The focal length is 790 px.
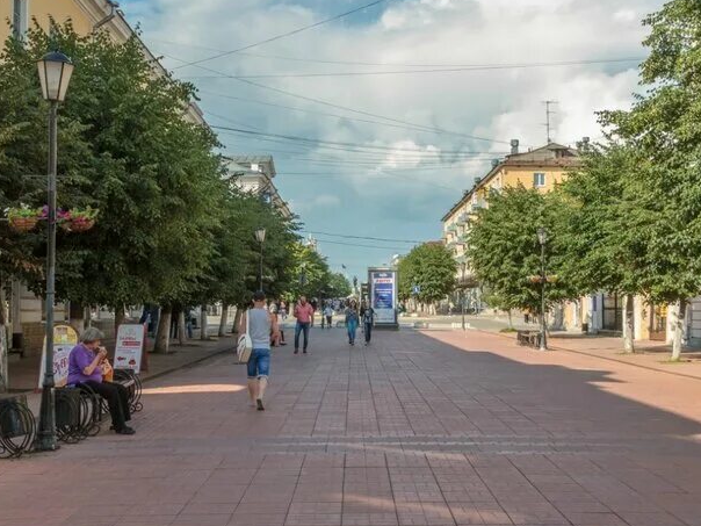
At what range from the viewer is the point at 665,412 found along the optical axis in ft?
41.7

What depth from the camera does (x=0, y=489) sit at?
7.53m

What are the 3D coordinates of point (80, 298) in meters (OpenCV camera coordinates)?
(-5.76, 0.77, 17.00)

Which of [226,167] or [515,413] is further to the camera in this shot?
[226,167]

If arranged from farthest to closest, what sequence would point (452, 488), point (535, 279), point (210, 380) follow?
1. point (535, 279)
2. point (210, 380)
3. point (452, 488)

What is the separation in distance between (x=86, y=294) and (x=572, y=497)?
12558 millimetres

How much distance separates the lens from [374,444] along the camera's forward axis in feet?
31.5

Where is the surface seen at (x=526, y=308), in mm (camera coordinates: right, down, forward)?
(8765, 2256, 39492)

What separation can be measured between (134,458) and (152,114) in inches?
379

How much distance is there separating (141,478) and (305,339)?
20026mm

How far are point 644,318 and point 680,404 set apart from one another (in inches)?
1022

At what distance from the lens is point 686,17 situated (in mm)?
16035

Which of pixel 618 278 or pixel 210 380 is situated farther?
pixel 618 278

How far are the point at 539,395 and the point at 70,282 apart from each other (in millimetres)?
9715

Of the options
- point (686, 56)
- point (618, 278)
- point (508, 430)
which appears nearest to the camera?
point (508, 430)

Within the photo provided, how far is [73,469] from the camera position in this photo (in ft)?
27.4

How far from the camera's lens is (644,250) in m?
24.4

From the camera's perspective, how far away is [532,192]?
40288 millimetres

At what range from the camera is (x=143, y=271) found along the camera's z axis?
17675 millimetres

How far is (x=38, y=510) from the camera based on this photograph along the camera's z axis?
6671mm

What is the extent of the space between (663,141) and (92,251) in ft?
39.5

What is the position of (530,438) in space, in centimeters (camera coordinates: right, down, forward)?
(229, 222, 1006)

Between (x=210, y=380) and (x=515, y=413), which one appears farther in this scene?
(x=210, y=380)
